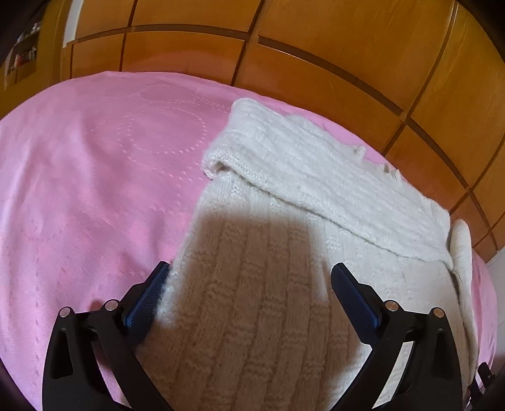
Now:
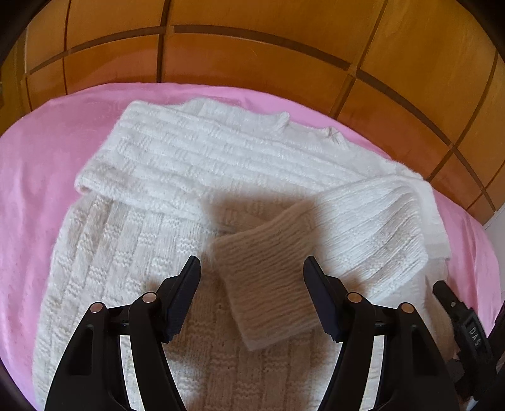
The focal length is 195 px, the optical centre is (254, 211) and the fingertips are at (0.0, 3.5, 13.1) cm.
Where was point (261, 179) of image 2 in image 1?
[369, 199]
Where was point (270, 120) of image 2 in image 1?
[350, 150]
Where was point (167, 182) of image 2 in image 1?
[315, 184]
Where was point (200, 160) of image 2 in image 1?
[328, 173]
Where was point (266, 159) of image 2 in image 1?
[366, 184]
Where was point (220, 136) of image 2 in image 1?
[334, 157]
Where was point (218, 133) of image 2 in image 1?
[332, 153]
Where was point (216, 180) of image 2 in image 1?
[343, 193]
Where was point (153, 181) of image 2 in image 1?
[302, 179]
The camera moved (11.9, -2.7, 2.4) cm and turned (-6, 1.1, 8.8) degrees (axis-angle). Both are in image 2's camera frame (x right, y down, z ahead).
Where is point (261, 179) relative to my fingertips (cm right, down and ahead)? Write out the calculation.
In image 1: (369, 199)
Lens distortion: too large to triangulate
Depth by eye ≈ 17.4 cm
Right of the camera = (x − centre x) × depth / focal length = (261 − 254) × 17.4 / 195 = 0.6 cm
Down from the camera = (y − centre y) × depth / focal length = (179 − 211) × 17.4 / 195 = -2.9 cm
From the fingertips = (right, down, depth) − fingertips = (0.6, -2.9, 17.4) − (0.0, 3.5, 13.1) = (0.6, -6.4, 4.3) cm
Between the fingers? no
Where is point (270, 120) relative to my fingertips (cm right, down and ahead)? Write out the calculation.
In image 1: (350, 150)
Lens distortion: too large to triangulate
Depth by eye ≈ 25.8 cm
Right of the camera ≈ 2.3 cm
Down from the camera ≈ -13.0 cm
From the fingertips = (right, down, depth) − fingertips = (2.3, -13.0, 25.8) − (0.0, 3.5, 13.1) = (2.3, -16.5, 12.7) cm
Between the fingers? no
